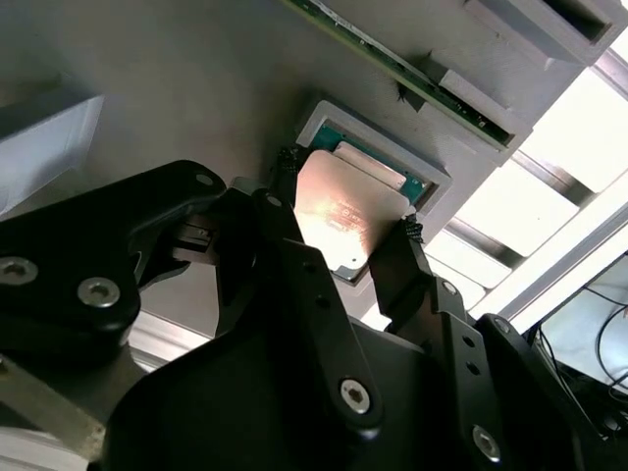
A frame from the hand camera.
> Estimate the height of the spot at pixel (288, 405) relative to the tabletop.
10.4 centimetres
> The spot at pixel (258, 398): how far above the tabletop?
10.4 centimetres
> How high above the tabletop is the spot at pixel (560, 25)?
2.2 centimetres
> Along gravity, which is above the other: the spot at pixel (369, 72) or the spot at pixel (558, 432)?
the spot at pixel (558, 432)
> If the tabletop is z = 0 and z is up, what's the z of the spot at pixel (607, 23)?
2.1 centimetres
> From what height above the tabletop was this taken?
14.3 centimetres
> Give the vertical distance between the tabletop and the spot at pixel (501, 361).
7.6 centimetres
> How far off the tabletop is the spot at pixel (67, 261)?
9.0 centimetres
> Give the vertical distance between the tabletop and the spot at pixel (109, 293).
9.4 centimetres
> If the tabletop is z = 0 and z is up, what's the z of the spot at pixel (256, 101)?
0.0 centimetres
